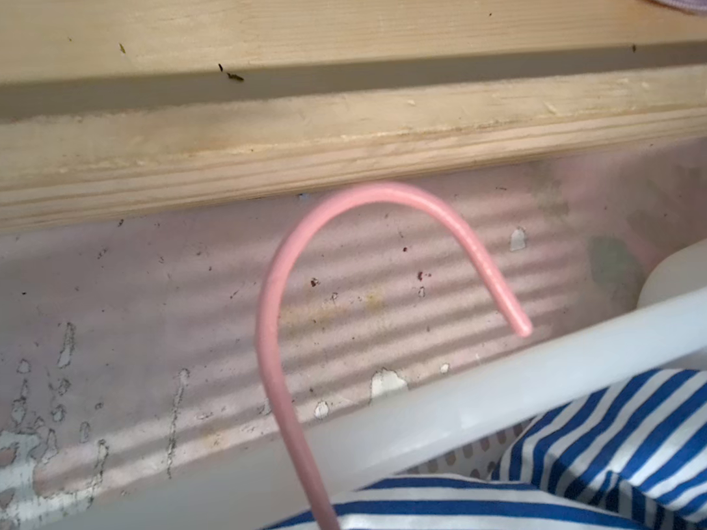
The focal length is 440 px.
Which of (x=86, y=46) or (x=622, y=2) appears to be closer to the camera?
(x=86, y=46)

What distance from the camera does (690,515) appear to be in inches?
6.72

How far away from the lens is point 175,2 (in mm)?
177

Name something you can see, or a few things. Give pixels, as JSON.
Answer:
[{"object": "pink hanger", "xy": [268, 307]}]

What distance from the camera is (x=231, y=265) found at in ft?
0.578

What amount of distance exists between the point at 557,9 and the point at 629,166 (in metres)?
0.086

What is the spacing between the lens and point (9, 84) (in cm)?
15.3

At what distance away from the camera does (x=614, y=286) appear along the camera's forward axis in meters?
0.242

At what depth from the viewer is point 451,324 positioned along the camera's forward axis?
20.5 cm

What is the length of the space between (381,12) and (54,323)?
184mm

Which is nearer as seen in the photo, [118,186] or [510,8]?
[118,186]

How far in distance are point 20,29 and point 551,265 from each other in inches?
9.62

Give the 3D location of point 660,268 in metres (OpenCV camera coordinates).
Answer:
(0.159, 0.003, 0.243)

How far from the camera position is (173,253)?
0.170 m

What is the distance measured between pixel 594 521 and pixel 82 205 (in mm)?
210

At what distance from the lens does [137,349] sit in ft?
0.527

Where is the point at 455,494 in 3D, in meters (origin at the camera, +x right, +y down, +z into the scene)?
(0.037, 0.079, 0.157)

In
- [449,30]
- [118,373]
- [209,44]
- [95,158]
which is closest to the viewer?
[95,158]
